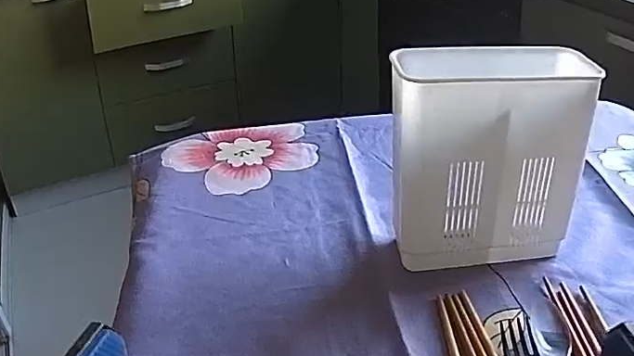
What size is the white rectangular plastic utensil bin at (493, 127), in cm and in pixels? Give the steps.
Actual size ~ 16.3 cm
Opposite edges: (496, 47), (501, 260)
Apparent size = sqrt((501 - 496)**2 + (260 - 47)**2) = 213 px
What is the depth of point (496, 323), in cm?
38.2
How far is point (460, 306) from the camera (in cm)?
39.4
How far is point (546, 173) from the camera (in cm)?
39.7
